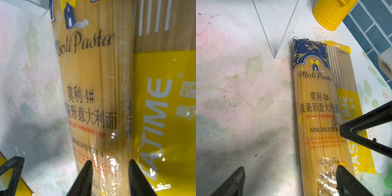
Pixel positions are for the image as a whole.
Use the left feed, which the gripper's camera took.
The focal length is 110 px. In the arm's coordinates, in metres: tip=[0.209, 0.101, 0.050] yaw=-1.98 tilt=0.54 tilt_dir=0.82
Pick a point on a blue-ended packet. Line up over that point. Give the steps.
Blue-ended packet: at (98, 101)
Spot straight below the gripper: (108, 163)
Offset right in the picture ≈ -0.009 m
Offset up in the picture ≈ 0.052 m
Picture right, in the arm's axes = (cos(yaw), sin(yaw)) = (cos(-1.98), sin(-1.98)) = (-0.398, -0.917)
Picture up, in the arm's axes = (-sin(yaw), cos(yaw)) = (0.917, -0.398)
Move = offset right × picture right + offset up × picture up = -0.009 × (-0.398, -0.917) + 0.052 × (0.917, -0.398) = (0.051, -0.012) m
Target = tip + move = (0.209, 0.101) + (0.051, -0.012) = (0.260, 0.089) m
Length of the move = √(0.051² + (-0.012)²) = 0.052 m
Lined up already (within 0.02 m)? 0.052 ≥ 0.02, so no
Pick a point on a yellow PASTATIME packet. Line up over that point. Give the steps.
Yellow PASTATIME packet: at (195, 110)
Spot straight below the gripper: (108, 163)
Offset right in the picture ≈ 0.053 m
Offset up in the picture ≈ 0.051 m
Picture right, in the arm's axes = (cos(yaw), sin(yaw)) = (cos(-1.98), sin(-1.98)) = (-0.398, -0.917)
Picture up, in the arm's axes = (-sin(yaw), cos(yaw)) = (0.917, -0.398)
Move = offset right × picture right + offset up × picture up = 0.053 × (-0.398, -0.917) + 0.051 × (0.917, -0.398) = (0.026, -0.069) m
Target = tip + move = (0.209, 0.101) + (0.026, -0.069) = (0.235, 0.032) m
Length of the move = √(0.026² + (-0.069)²) = 0.074 m
Lined up already (within 0.02 m)? 0.074 ≥ 0.02, so no
